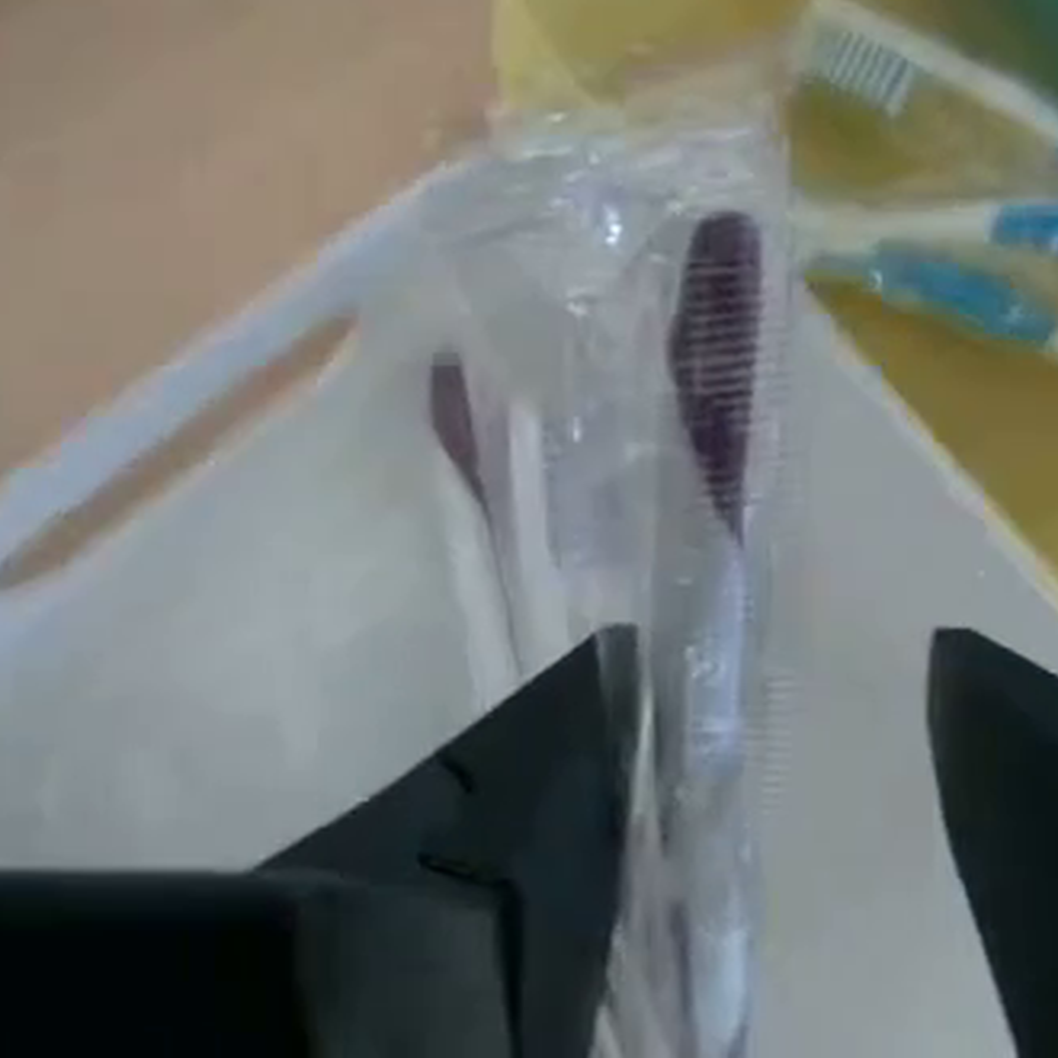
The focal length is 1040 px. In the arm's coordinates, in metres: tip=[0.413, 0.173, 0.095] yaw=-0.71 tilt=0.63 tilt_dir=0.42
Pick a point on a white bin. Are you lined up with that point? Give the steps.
White bin: pixel (197, 642)
Spot straight below the gripper: (594, 691)
Error right in the image ≈ -0.071 m
Error up in the image ≈ 0.007 m
Image right, in the arm's axes = (cos(yaw), sin(yaw)) = (cos(-0.71), sin(-0.71)) = (0.758, -0.652)
Image up, in the arm's axes = (-sin(yaw), cos(yaw)) = (0.652, 0.758)
Move = error right × image right + error up × image up = -0.071 × (0.758, -0.652) + 0.007 × (0.652, 0.758) = (-0.049, 0.052) m
Goal = tip + move = (0.413, 0.173) + (-0.049, 0.052) = (0.364, 0.225) m
Length of the move = √((-0.049)² + 0.052²) = 0.071 m
Lined up (within 0.02 m)? 0.071 ≥ 0.02, so no
